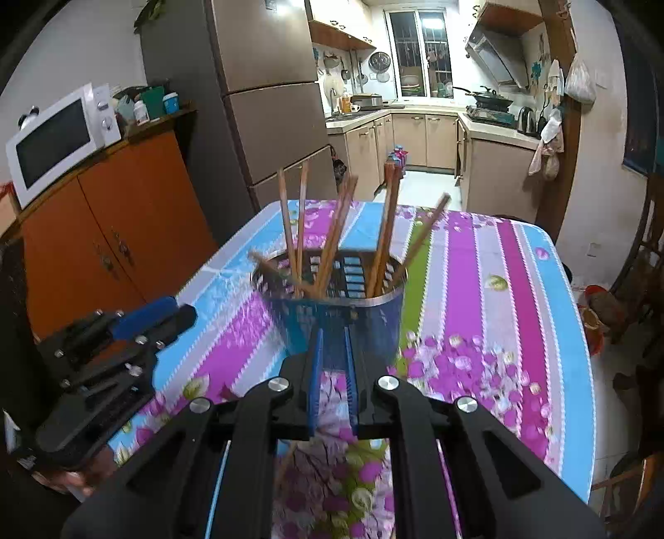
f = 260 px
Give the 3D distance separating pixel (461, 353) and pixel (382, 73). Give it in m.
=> 3.461 meters
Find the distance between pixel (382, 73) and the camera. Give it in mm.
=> 2456 millimeters
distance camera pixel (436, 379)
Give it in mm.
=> 278 millimeters
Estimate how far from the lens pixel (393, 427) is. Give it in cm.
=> 6.6 centimeters
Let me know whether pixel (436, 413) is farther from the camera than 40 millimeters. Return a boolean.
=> true
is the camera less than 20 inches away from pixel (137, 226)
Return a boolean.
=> false
